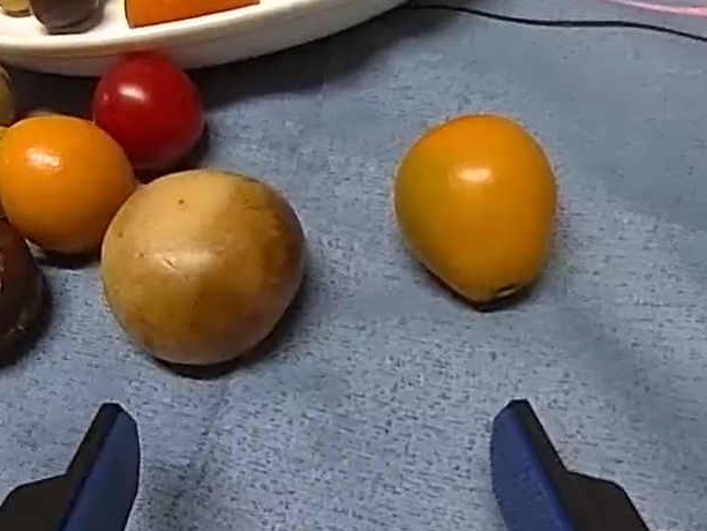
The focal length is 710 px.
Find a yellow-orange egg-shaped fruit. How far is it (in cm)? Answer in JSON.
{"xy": [475, 203], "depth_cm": 14.5}
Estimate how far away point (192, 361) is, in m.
0.148
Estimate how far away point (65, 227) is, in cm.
16.6
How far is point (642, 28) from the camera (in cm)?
22.2
